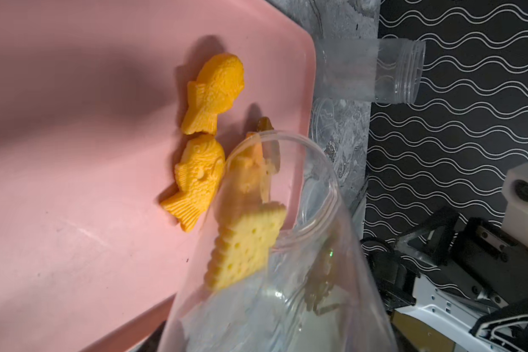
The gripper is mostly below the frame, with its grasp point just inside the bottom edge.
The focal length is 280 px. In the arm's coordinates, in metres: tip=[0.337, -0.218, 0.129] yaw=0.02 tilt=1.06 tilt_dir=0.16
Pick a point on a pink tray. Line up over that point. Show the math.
Pink tray: at (46, 45)
Going straight down, the gripper lands at: (90, 245)
Error right in the image ≈ 0.001 m
Error up in the image ≈ 0.089 m
Image right, in the arm's axes = (cos(yaw), sin(yaw)) = (cos(0.02), sin(0.02)) = (1.000, 0.020)
Image up, in the arm's axes = (-sin(yaw), cos(yaw)) = (-0.020, 1.000)
Move = error right · image right + error up · image up = 0.001 · (1.000, 0.020) + 0.089 · (-0.020, 1.000) = (-0.001, 0.089) m
New position = tip + move = (0.337, -0.218) + (-0.001, 0.089) = (0.336, -0.129) m
Distance to move = √((-0.001)² + 0.089²) = 0.089 m
Lined up before the move (within 0.02 m)? 0.089 ≥ 0.02, so no
